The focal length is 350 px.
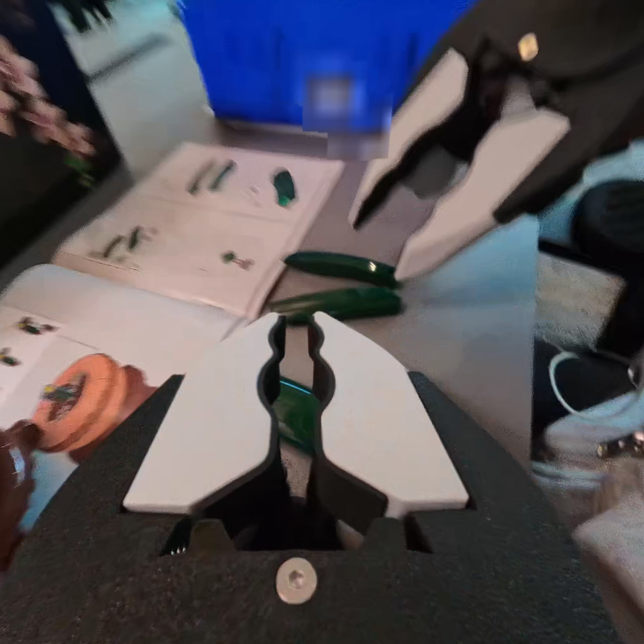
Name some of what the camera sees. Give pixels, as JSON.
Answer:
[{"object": "blue draped table", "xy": [331, 39]}]

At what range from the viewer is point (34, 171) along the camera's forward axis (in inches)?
10.32

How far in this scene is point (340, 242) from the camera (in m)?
0.270

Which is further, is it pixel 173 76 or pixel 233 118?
pixel 173 76

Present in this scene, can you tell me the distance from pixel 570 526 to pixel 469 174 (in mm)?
167

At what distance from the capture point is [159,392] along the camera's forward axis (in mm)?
85

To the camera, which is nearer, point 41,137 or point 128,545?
point 128,545

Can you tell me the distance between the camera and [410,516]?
0.202 feet

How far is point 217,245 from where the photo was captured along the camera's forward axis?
0.269 m

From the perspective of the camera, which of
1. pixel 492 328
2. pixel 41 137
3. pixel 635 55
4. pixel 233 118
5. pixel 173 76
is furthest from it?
pixel 173 76

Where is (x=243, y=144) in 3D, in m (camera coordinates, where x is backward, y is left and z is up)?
(-0.367, 0.086, 0.183)

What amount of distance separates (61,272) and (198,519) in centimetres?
26.4

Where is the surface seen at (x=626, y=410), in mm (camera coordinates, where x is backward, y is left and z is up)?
(-193, -158, -48)

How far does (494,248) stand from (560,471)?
0.493 feet

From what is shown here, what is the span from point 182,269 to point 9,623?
232 millimetres

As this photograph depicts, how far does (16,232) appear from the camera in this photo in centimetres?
25.8

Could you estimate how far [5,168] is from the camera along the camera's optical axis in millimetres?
243

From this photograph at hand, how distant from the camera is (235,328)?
0.712 feet
